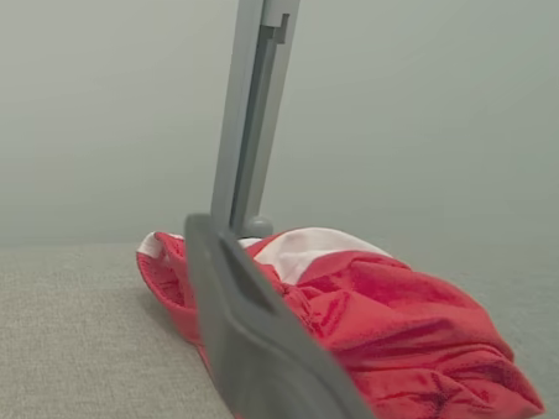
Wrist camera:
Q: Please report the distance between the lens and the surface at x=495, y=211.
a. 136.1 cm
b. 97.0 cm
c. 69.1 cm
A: b. 97.0 cm
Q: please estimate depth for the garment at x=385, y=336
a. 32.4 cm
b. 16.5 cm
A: a. 32.4 cm
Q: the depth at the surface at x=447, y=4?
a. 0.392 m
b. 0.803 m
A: b. 0.803 m
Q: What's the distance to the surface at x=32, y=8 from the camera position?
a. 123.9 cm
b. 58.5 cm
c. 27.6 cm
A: b. 58.5 cm
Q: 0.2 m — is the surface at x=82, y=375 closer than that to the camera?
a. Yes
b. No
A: b. No
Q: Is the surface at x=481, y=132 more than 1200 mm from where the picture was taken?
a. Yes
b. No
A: b. No
